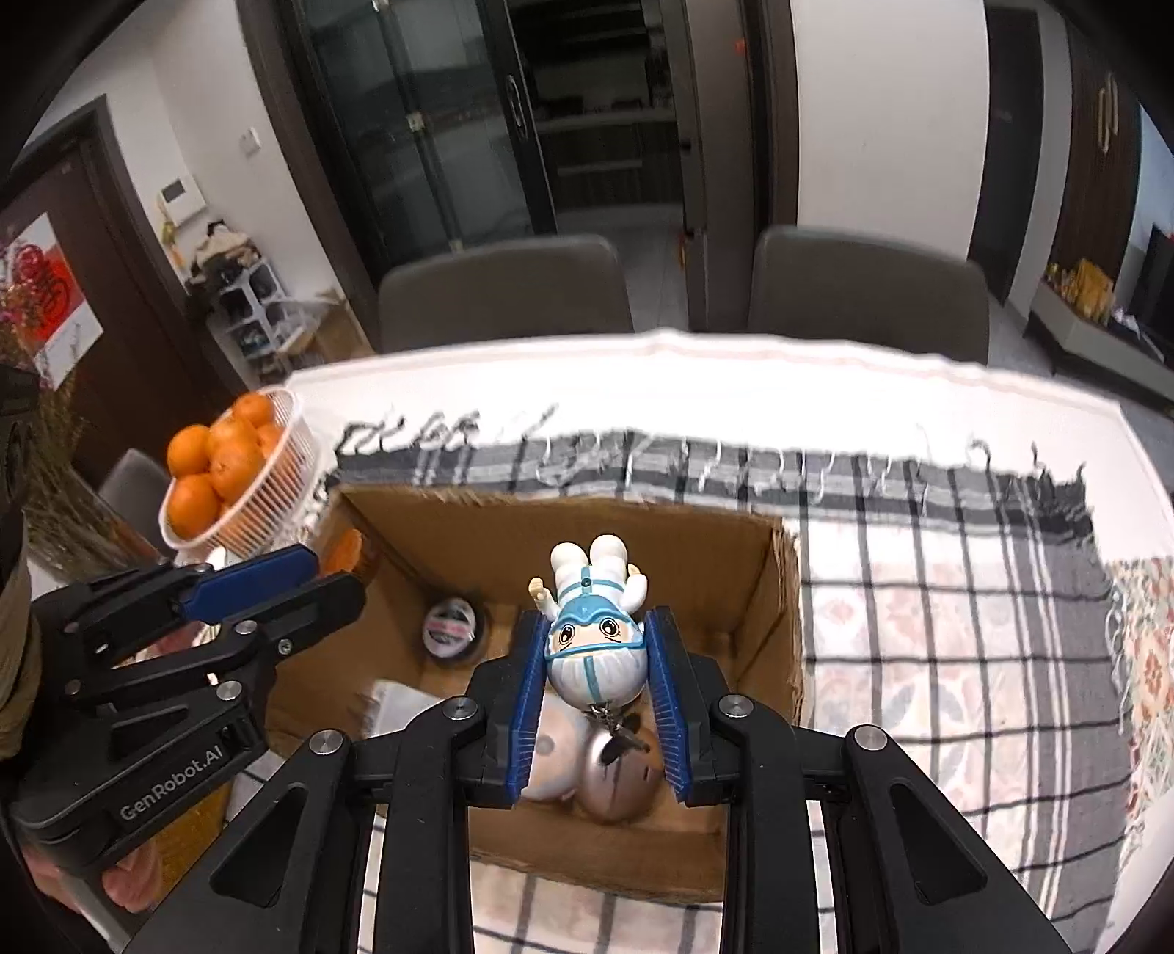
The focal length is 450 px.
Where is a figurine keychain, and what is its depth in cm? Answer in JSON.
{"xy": [596, 660], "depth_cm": 10.1}
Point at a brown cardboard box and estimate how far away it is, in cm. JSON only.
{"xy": [723, 568], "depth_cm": 21.1}
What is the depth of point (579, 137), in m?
2.279
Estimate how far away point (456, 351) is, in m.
0.572
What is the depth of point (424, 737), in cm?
6.9
